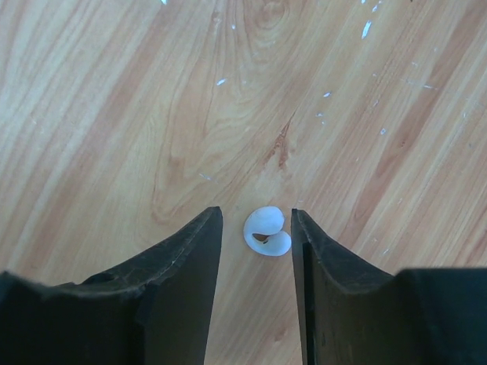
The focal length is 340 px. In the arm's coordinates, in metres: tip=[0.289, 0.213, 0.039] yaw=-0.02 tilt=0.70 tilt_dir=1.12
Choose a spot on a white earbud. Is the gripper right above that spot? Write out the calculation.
White earbud: at (263, 223)
Going straight down, the gripper lands at: (240, 201)
Gap right in the image ≈ 0.012 m
Gap up in the image ≈ -0.014 m
Image right, in the arm's axes = (cos(yaw), sin(yaw)) = (cos(-0.02), sin(-0.02)) = (1.000, -0.020)
Image up, in the arm's axes = (-sin(yaw), cos(yaw)) = (0.020, 1.000)
Move = gap right × image right + gap up × image up = 0.012 × (1.000, -0.020) + (-0.014) × (0.020, 1.000) = (0.012, -0.014) m
New position = tip + move = (0.289, 0.213) + (0.012, -0.014) = (0.301, 0.199) m
Distance to move = √(0.012² + (-0.014)²) = 0.018 m
Lined up (within 0.02 m)? 0.018 < 0.02, so yes
